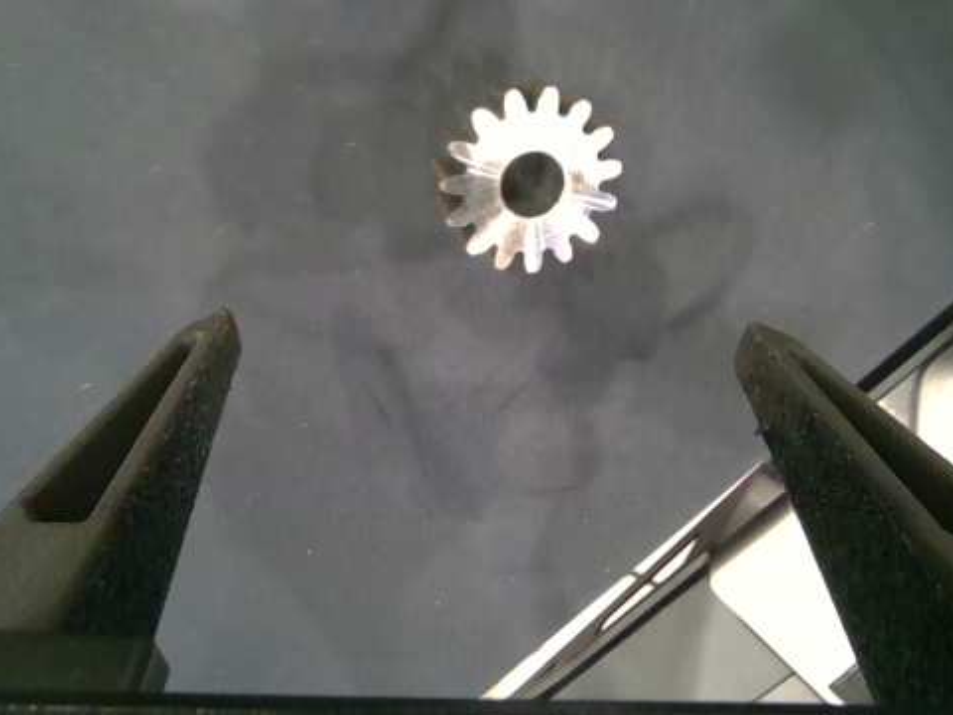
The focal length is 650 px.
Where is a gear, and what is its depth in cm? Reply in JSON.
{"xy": [539, 132], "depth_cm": 14.7}
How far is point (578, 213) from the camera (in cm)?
15.5
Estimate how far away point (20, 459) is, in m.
0.19
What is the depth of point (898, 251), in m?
0.20
